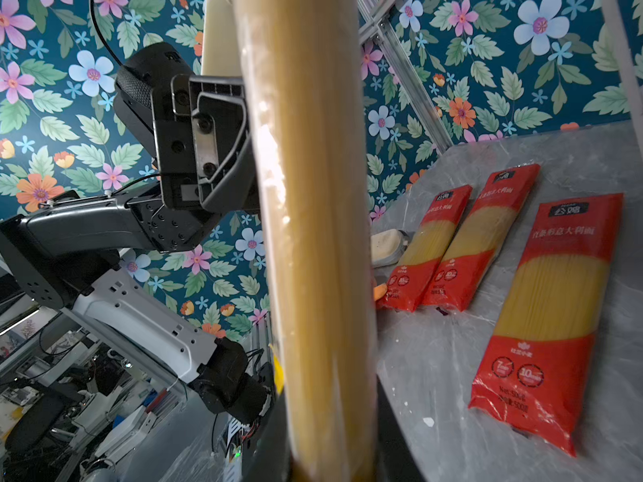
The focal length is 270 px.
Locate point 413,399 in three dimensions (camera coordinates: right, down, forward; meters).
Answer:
(0.114, 0.183, 0.336)

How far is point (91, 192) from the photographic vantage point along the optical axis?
0.649m

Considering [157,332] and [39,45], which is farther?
[39,45]

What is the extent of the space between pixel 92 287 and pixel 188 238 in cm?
21.4

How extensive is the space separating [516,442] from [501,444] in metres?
0.013

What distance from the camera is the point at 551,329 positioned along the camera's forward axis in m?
0.259

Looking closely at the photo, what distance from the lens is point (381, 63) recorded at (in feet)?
2.482

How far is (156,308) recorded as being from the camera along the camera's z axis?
424mm

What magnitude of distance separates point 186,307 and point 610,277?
844 millimetres

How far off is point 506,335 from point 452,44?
2.021ft

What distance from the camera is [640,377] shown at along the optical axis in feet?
0.711

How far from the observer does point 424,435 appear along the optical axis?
0.983 ft

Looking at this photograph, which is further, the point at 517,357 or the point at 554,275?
the point at 554,275

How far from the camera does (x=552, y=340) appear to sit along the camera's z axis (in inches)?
9.95

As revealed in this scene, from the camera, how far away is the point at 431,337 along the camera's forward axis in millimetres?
379

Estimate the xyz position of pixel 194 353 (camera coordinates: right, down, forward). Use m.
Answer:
(-0.196, 0.163, 0.431)

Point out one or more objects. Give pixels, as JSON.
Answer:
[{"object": "pack", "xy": [310, 208]}]

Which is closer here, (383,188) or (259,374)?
(259,374)
